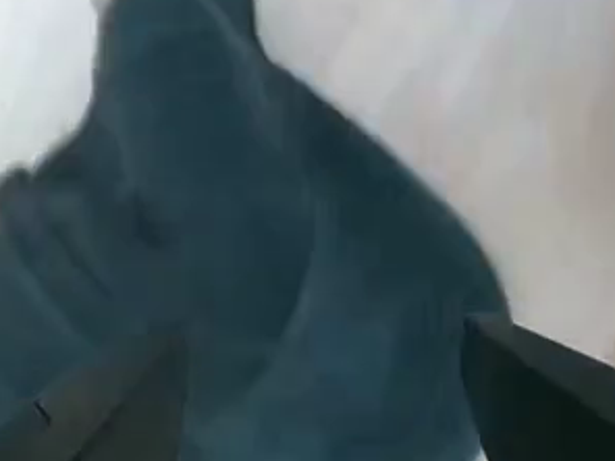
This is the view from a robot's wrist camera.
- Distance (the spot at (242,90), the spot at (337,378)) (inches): 4
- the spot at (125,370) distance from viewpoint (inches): 3
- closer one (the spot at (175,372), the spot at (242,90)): spot at (175,372)
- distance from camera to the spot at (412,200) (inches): 10
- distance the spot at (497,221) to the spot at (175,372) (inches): 7
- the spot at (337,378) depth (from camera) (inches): 10
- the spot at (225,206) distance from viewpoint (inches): 9
